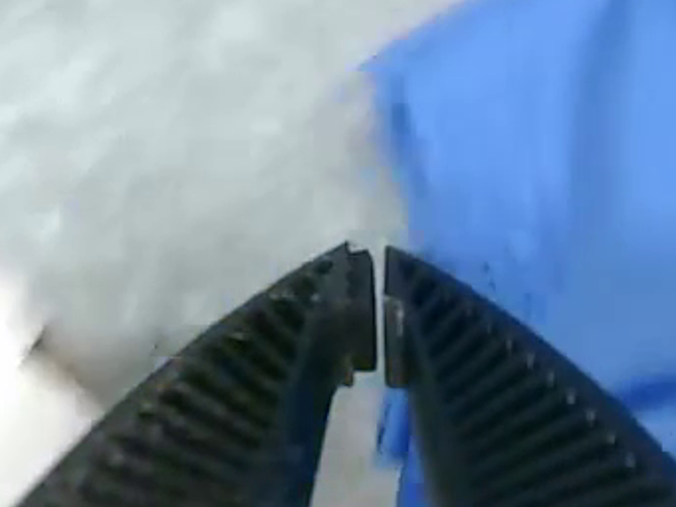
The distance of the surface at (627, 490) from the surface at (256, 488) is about four centimetres.
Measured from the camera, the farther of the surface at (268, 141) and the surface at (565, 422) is the surface at (268, 141).
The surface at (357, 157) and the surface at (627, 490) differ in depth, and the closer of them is the surface at (627, 490).
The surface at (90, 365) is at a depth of nineteen centimetres.
